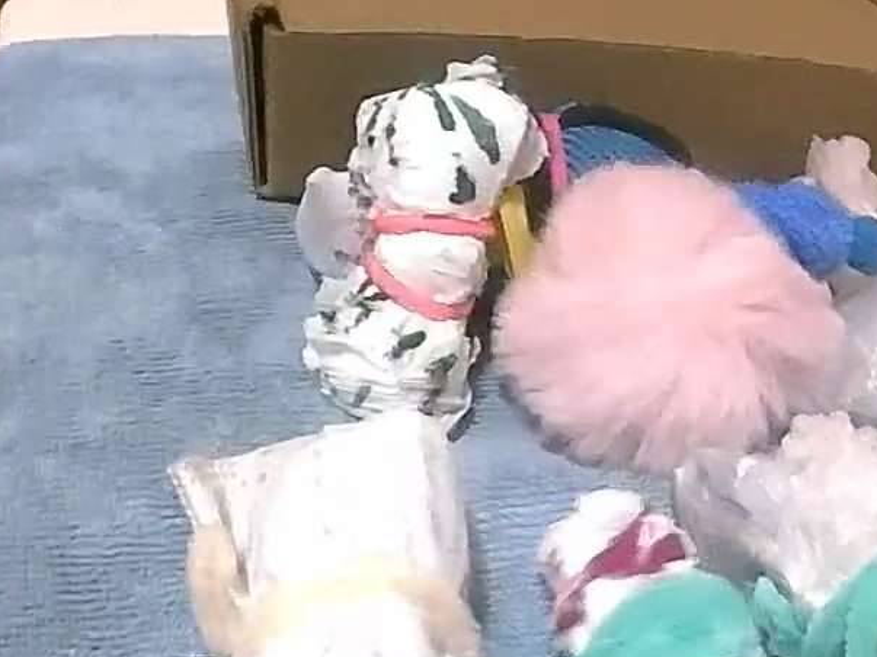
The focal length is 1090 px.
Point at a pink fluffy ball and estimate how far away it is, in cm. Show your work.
Position in the image: (662, 333)
Edges: (553, 436), (765, 228)
Apparent size = √((765 - 553)² + (436 - 228)²) = 297 px
Physical size ≈ 5.4 cm
Depth = focal length · physical size / apparent size = 1090 · 5.4 / 297 = 19.8 cm
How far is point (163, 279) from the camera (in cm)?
23.1
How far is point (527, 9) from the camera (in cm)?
35.2
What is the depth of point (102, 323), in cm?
22.0
